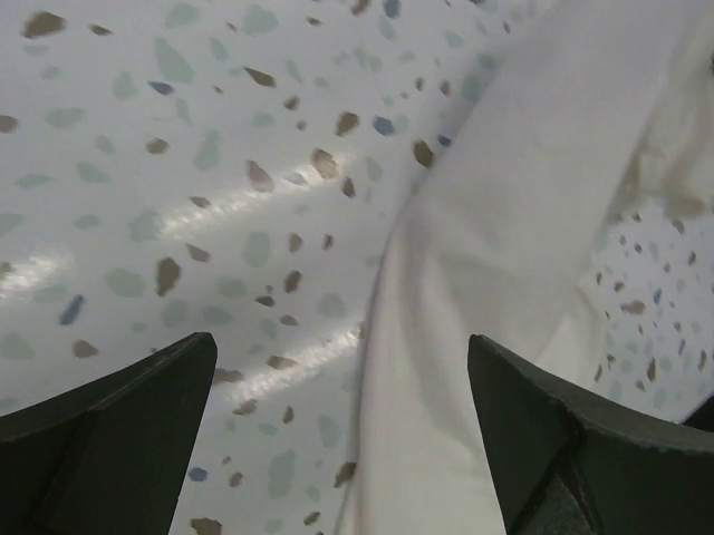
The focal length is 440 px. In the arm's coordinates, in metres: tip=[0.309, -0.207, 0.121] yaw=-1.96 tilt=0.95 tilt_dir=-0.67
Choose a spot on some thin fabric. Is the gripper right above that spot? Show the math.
Thin fabric: at (591, 122)
Going straight down, the gripper lands at: (277, 322)
Gap right in the picture ≈ 0.137 m
Gap up in the picture ≈ 0.104 m
Picture right, in the arm's axes = (cos(yaw), sin(yaw)) = (cos(-1.96), sin(-1.96)) = (-0.379, -0.925)
Picture up, in the arm's axes = (-sin(yaw), cos(yaw)) = (0.925, -0.379)
Move = gap right × picture right + gap up × picture up = 0.137 × (-0.379, -0.925) + 0.104 × (0.925, -0.379) = (0.044, -0.166) m
Target = tip + move = (0.309, -0.207) + (0.044, -0.166) = (0.353, -0.373) m
Distance to move = √(0.044² + (-0.166)²) = 0.172 m
Lined up (within 0.02 m)? 0.172 ≥ 0.02, so no
